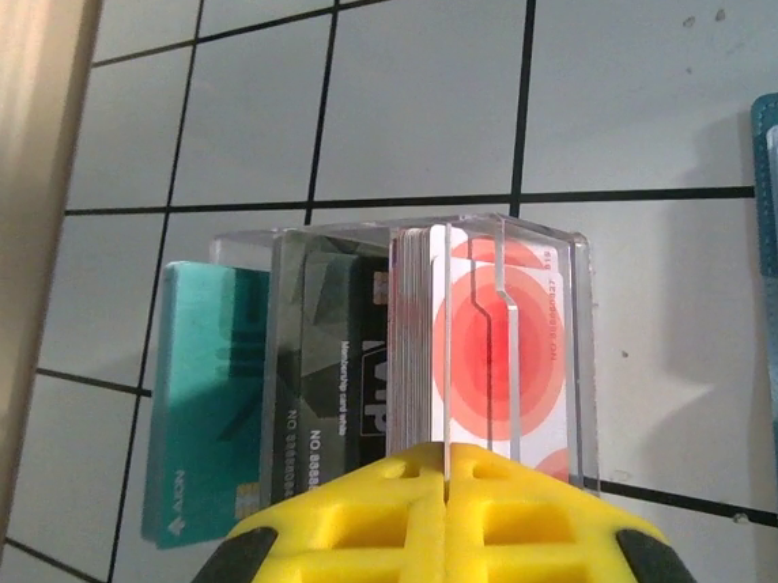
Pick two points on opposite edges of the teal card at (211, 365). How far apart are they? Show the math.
Real size ≈ 8.6 cm
Edge pixels: (196, 543), (221, 264)
Size in pixels = √((221 − 196)² + (543 − 264)²) = 280 px
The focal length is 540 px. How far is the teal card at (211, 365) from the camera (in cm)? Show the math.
Depth = focal length × real size ÷ size in pixels = 540 × 8.6 ÷ 280 = 16.6 cm
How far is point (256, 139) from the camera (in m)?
0.274
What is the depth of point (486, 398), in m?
0.157
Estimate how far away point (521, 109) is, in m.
0.211
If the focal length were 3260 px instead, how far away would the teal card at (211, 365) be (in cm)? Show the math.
Depth = focal length × real size ÷ size in pixels = 3260 × 8.6 ÷ 280 = 100.1 cm
